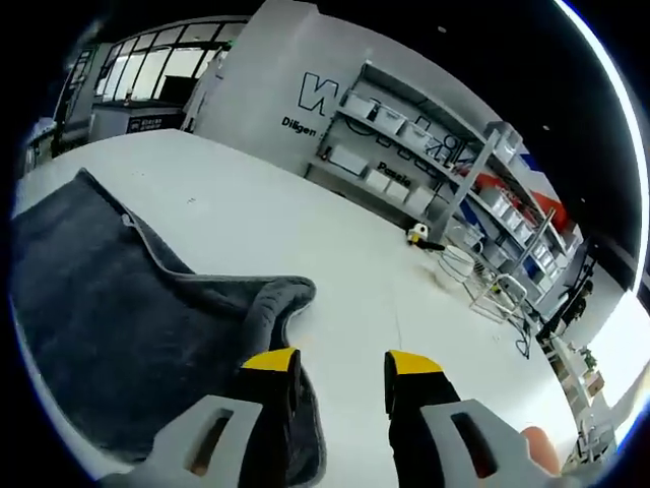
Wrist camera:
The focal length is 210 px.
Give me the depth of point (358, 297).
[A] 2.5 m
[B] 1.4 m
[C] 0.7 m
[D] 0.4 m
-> D
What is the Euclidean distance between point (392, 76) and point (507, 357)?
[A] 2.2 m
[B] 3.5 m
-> A
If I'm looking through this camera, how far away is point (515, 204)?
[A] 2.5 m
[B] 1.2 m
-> A
